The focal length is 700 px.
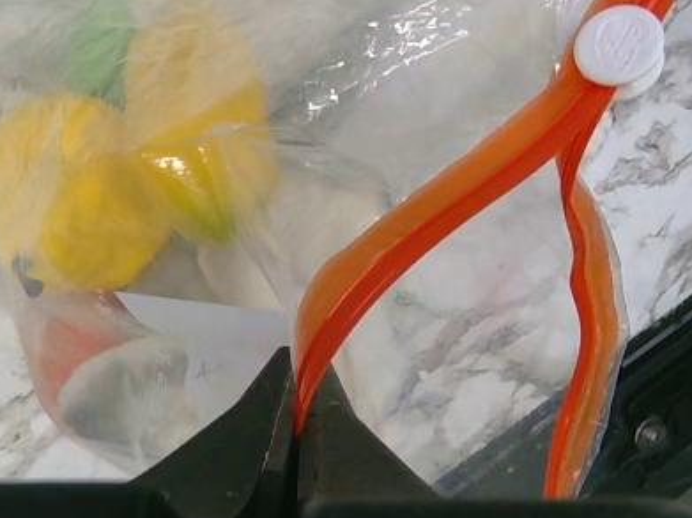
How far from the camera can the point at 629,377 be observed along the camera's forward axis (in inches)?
19.32

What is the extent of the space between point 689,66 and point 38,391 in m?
0.43

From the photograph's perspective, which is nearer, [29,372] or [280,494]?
[280,494]

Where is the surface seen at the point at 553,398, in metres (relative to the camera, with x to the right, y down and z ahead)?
(0.140, 0.095, 0.467)

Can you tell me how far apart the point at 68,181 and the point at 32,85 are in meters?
0.05

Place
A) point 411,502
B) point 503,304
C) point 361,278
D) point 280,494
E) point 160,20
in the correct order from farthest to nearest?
point 503,304
point 160,20
point 361,278
point 280,494
point 411,502

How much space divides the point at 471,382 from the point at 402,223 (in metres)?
0.33

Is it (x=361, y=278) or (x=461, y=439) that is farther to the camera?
(x=461, y=439)

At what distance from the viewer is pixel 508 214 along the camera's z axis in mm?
423

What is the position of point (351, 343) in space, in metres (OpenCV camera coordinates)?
(0.003, 0.049, 0.397)

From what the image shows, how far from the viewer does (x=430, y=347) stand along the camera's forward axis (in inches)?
16.49

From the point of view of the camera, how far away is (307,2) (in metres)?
0.34

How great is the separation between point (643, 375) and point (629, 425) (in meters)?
0.04

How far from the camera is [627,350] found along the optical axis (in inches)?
19.21

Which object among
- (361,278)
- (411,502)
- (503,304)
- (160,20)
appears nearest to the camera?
(411,502)

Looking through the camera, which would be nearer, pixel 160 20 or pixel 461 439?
pixel 160 20

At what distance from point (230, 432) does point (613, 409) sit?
450 mm

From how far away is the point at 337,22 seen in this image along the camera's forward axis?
0.35 meters

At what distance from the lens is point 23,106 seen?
0.857 feet

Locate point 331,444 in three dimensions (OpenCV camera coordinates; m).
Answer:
(-0.002, 0.025, 0.091)

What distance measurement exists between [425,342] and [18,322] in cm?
22.5

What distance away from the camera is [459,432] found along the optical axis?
44.2cm

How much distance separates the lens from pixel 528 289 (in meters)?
0.44
